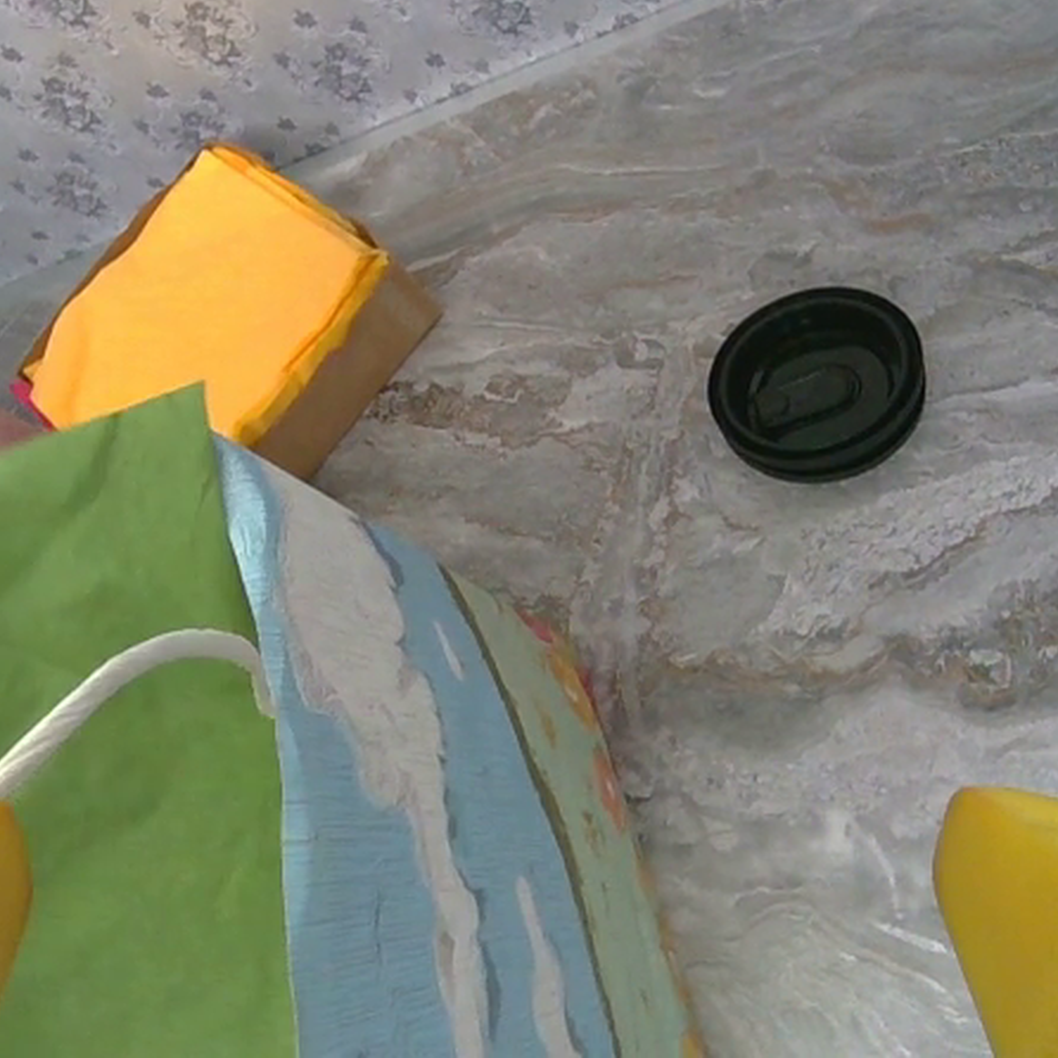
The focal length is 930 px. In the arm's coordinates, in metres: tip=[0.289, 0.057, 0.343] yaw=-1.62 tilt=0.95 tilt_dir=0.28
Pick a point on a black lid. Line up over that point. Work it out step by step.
Black lid: pixel (814, 387)
Spot straight below the gripper: (829, 894)
Offset right in the image ≈ 0.032 m
Offset up in the image ≈ 0.210 m
Image right, in the arm's axes = (cos(yaw), sin(yaw)) = (cos(-1.62), sin(-1.62)) = (-0.049, -0.999)
Image up, in the arm's axes = (-sin(yaw), cos(yaw)) = (0.999, -0.049)
Move = offset right × image right + offset up × image up = 0.032 × (-0.049, -0.999) + 0.210 × (0.999, -0.049) = (0.208, -0.042) m
Target = tip + move = (0.289, 0.057) + (0.208, -0.042) = (0.497, 0.015) m
Length of the move = √(0.208² + (-0.042)²) = 0.212 m
Lined up before the move (within 0.02 m)? 0.212 ≥ 0.02, so no
